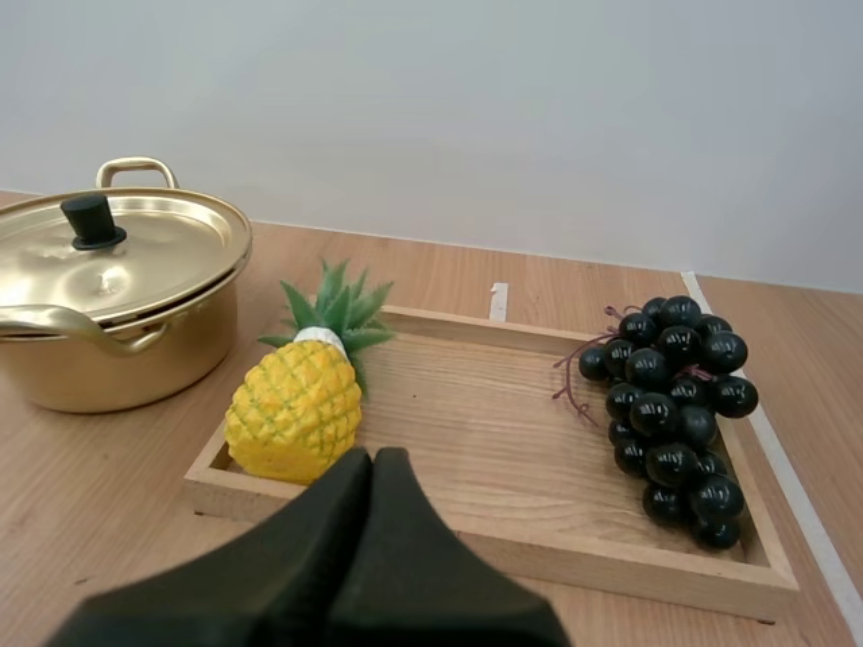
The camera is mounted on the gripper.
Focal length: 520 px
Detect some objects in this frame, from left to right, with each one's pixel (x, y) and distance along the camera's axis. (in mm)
- gold metal pot: [112, 299], 263 mm
- gold pot lid: [112, 256], 286 mm
- yellow toy pineapple: [297, 411], 217 mm
- wooden tray: [536, 489], 256 mm
- black grape bunch: [668, 367], 261 mm

